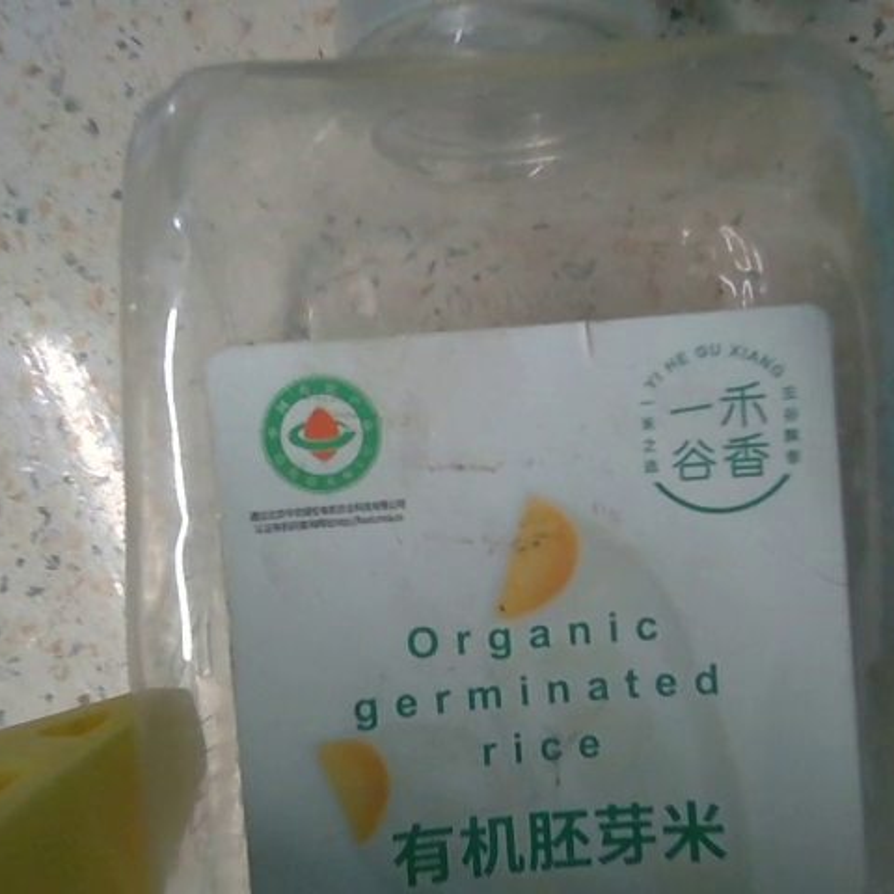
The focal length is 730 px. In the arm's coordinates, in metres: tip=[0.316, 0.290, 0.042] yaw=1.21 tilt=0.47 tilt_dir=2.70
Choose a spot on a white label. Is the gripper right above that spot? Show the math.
White label: pixel (518, 559)
Going straight down, the gripper lands at: (550, 725)
Gap right in the picture ≈ -0.004 m
Gap up in the picture ≈ 0.024 m
Picture right, in the arm's axes = (cos(yaw), sin(yaw)) = (cos(1.21), sin(1.21)) = (0.353, 0.936)
Picture up, in the arm's axes = (-sin(yaw), cos(yaw)) = (-0.936, 0.353)
Move = gap right × picture right + gap up × picture up = -0.004 × (0.353, 0.936) + 0.024 × (-0.936, 0.353) = (-0.024, 0.005) m
Target = tip + move = (0.316, 0.290) + (-0.024, 0.005) = (0.292, 0.295) m
Length of the move = √((-0.024)² + 0.005²) = 0.025 m
Lined up (within 0.02 m)? 0.025 ≥ 0.02, so no
